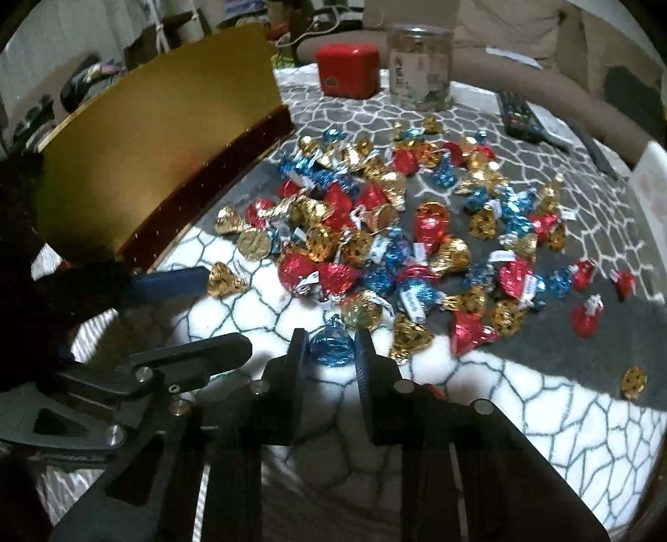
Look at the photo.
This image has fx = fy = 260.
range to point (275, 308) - 14.4cm.
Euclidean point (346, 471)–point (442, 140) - 27.6cm.
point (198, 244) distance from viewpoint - 18.2cm.
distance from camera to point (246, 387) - 7.4cm.
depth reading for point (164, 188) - 16.1cm.
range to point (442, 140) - 22.4cm.
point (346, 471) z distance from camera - 9.3cm.
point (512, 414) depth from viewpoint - 9.4cm.
